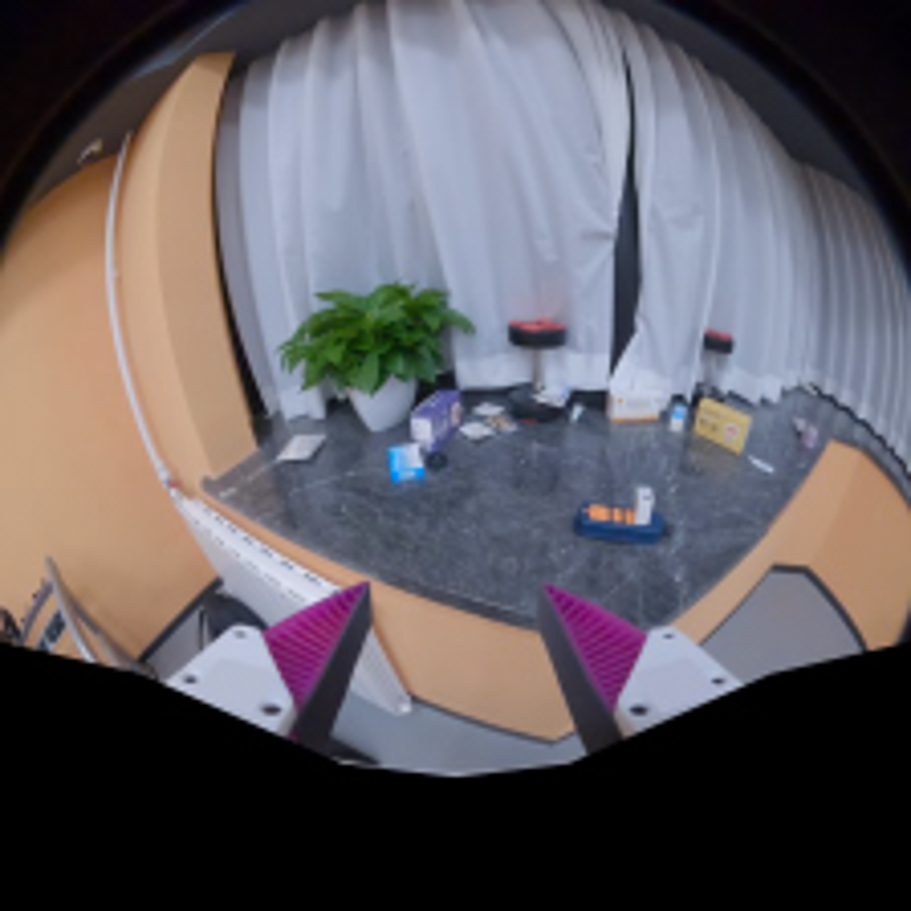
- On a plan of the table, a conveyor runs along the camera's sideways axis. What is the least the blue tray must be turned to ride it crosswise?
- 68°
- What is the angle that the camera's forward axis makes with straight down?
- 58°
